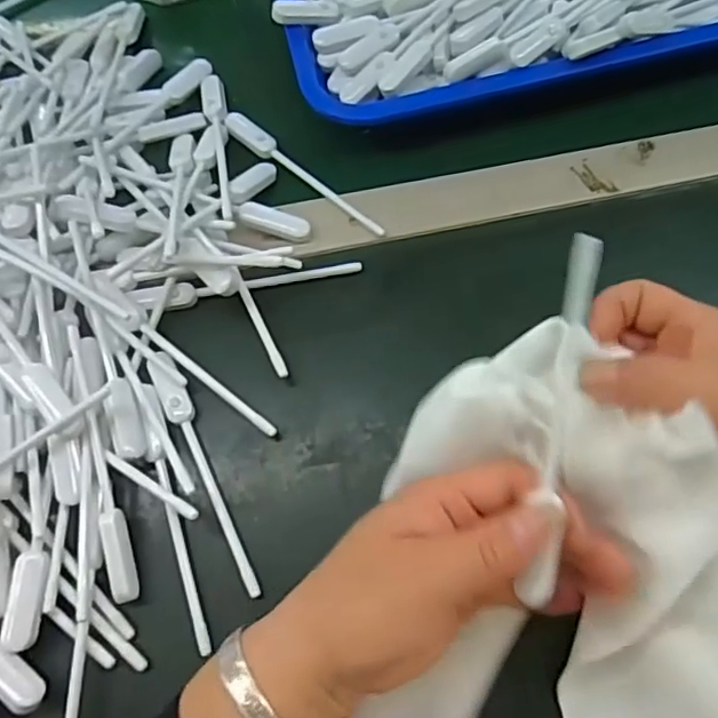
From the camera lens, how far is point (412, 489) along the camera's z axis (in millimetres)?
267

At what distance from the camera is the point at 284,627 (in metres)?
0.26

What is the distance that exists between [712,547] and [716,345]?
81 mm

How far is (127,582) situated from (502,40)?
37.6 cm

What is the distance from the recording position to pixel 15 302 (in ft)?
1.29

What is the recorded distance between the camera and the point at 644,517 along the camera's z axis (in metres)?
0.26

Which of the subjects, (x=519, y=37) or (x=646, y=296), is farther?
(x=519, y=37)

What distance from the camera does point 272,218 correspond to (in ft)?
1.34

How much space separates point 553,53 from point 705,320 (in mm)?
238

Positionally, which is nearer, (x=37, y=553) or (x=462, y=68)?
(x=37, y=553)

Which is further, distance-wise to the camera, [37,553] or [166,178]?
[166,178]

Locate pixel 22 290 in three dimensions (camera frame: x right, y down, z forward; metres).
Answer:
(-0.192, -0.041, 0.398)

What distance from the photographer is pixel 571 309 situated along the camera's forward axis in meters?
0.24

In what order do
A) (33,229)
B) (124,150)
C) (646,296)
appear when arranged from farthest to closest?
(124,150) → (33,229) → (646,296)

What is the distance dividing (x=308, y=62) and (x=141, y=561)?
31.2 cm

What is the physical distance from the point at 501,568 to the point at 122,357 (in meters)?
0.24

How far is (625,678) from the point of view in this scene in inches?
11.74

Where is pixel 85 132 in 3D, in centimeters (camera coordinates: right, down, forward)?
(-17.5, -14.7, 43.2)

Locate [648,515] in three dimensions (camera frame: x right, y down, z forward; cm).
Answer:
(11.9, 6.3, 26.2)

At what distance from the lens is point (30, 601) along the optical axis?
0.35 meters

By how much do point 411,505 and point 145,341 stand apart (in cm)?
19.9

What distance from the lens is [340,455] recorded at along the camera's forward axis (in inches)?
14.38

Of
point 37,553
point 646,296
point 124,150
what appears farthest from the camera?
point 124,150
